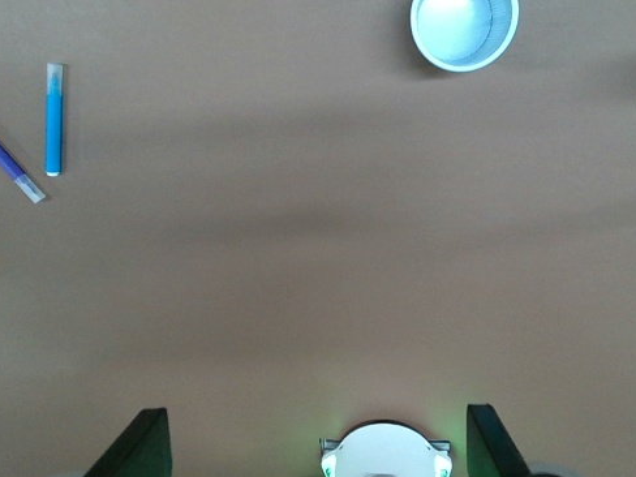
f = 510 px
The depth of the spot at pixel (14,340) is 29.3 inches.
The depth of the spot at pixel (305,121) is 22.2 inches.
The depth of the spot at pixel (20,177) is 24.8 inches.
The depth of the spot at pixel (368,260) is 24.4 inches.
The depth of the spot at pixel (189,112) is 22.8 inches.
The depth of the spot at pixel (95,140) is 24.0 inches.
